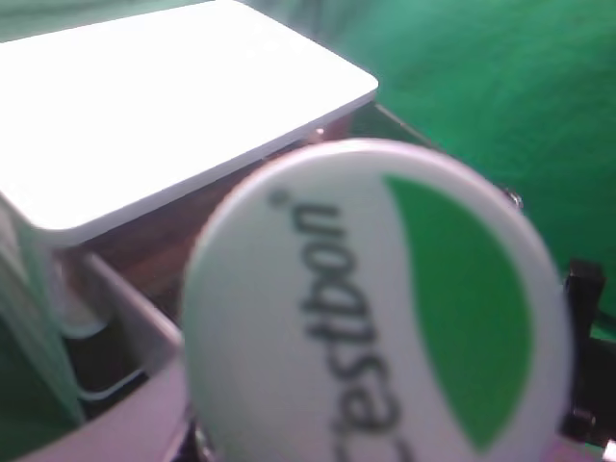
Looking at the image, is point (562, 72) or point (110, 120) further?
point (562, 72)

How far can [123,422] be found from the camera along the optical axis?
0.227 ft

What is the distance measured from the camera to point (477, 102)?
583mm

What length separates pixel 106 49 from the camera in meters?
0.471

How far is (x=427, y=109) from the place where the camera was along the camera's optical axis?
0.635 m

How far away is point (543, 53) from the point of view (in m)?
0.508

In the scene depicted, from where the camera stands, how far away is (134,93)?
419mm

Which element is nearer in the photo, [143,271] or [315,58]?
[143,271]

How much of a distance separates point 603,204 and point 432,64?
259 millimetres

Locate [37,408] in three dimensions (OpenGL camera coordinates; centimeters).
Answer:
(-28.0, -20.0, -49.3)

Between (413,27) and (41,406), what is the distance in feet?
1.993

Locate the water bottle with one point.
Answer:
(375, 308)

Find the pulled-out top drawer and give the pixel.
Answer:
(126, 299)

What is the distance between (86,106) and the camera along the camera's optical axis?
15.40 inches

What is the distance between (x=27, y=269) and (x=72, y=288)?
3.4cm

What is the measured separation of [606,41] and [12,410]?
0.696m

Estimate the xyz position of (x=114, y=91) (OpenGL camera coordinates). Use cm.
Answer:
(-16.9, 10.7, -41.5)

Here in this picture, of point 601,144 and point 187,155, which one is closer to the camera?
point 187,155

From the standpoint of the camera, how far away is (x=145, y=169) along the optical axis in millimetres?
346
